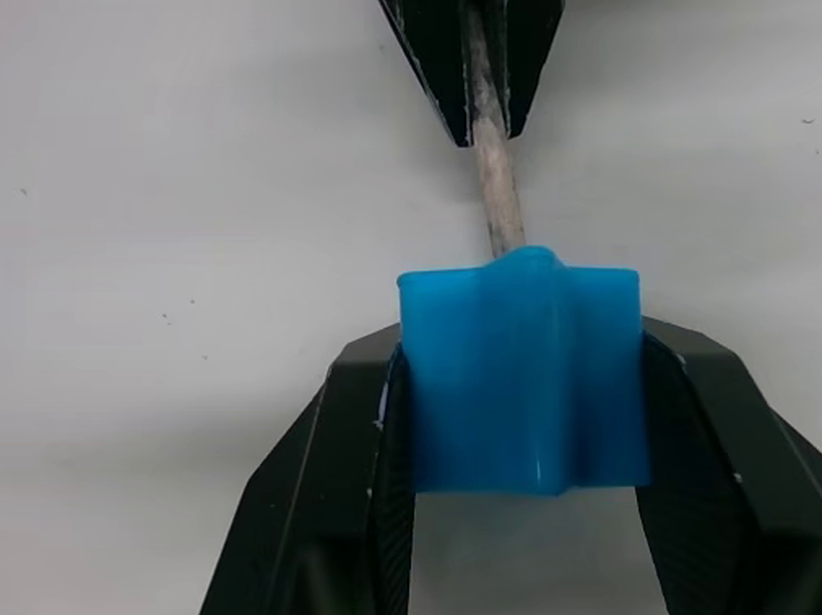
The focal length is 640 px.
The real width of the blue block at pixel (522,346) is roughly 2.9 centimetres.
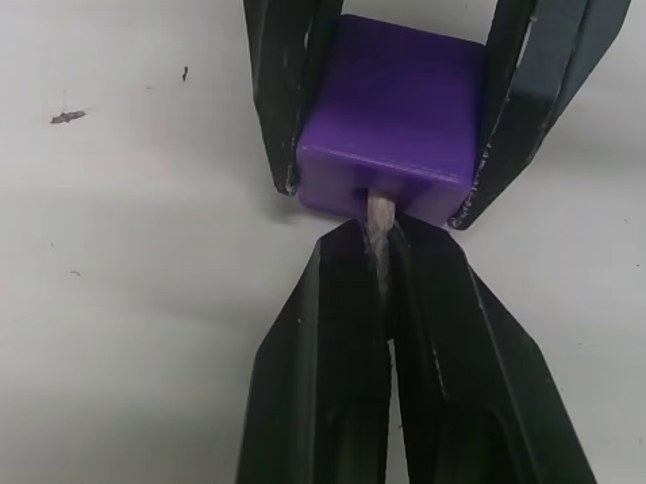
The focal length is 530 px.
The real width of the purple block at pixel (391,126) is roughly 2.6 centimetres.
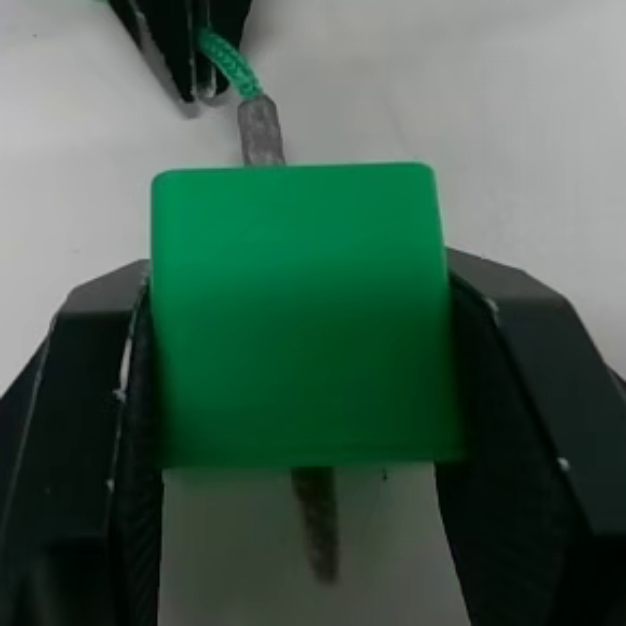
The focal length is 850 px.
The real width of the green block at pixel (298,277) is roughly 2.7 centimetres.
